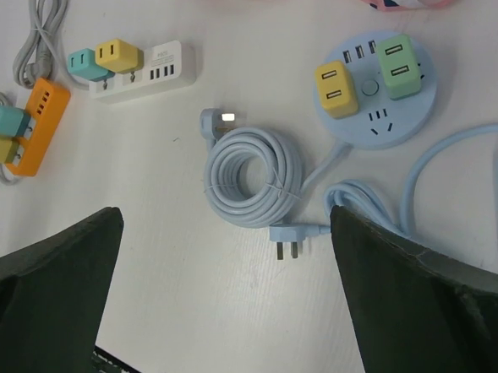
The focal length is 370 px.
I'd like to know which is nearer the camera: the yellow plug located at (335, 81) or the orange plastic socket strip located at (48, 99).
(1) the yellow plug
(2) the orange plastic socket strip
(1)
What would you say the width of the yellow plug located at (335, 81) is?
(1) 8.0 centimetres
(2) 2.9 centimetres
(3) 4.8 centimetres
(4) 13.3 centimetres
(2)
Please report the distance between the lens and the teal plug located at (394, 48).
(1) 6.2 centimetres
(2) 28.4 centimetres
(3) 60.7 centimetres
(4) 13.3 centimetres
(2)
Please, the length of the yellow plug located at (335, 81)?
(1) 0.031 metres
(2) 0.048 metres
(2)
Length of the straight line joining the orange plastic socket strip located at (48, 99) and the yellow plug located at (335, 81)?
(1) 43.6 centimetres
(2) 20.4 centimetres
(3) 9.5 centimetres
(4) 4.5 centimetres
(1)
